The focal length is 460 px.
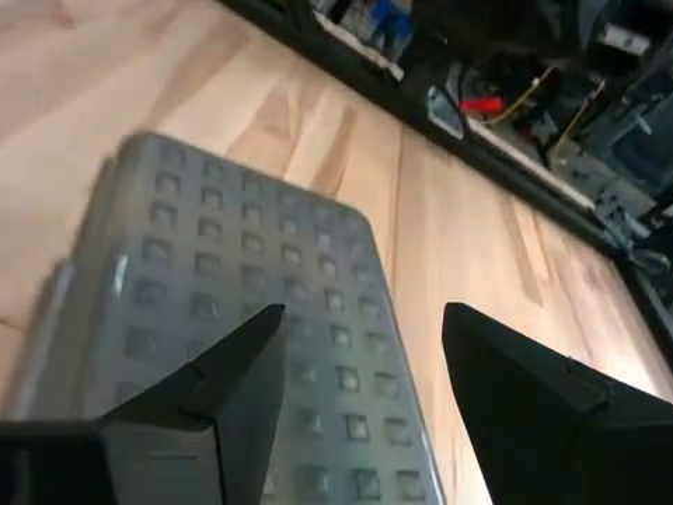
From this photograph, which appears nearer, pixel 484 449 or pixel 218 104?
pixel 484 449

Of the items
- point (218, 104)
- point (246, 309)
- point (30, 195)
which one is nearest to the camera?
point (246, 309)

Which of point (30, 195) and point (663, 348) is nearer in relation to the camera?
point (30, 195)

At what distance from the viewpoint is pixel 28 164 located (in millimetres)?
225

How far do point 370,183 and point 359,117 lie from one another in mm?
113

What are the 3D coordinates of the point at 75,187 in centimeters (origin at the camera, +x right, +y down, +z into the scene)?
(-13.4, -3.3, 23.1)

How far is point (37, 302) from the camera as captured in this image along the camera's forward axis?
184 millimetres

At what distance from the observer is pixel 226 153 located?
1.038ft

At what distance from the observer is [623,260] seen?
602mm

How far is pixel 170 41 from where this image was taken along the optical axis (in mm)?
376

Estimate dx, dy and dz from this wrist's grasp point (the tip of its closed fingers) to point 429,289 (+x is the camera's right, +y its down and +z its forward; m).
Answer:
(0.060, 0.010, 0.232)

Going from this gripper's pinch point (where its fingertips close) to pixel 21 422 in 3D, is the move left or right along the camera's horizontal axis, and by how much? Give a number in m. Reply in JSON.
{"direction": "left", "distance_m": 0.034}

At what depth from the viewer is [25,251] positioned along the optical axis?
0.195 meters

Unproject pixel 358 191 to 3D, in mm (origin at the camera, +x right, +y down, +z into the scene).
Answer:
(18, -50, 379)

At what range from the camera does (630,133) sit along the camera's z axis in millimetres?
3903

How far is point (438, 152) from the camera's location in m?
0.532

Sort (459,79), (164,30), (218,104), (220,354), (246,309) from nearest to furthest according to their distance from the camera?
(220,354)
(246,309)
(218,104)
(164,30)
(459,79)

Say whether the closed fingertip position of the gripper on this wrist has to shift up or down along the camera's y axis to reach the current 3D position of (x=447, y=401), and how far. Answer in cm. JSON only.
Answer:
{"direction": "down", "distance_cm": 7.1}

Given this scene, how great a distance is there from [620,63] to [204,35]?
346mm

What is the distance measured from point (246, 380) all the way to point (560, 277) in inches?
19.11

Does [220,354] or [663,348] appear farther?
[663,348]

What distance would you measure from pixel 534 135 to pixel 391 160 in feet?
13.900

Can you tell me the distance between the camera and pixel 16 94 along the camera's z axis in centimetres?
24.9

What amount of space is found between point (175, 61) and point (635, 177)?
430.4 centimetres

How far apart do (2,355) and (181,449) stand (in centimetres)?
15.9

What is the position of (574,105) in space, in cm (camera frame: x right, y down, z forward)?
(205.5, -126.7, 393.8)

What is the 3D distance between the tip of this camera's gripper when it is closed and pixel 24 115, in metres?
0.241
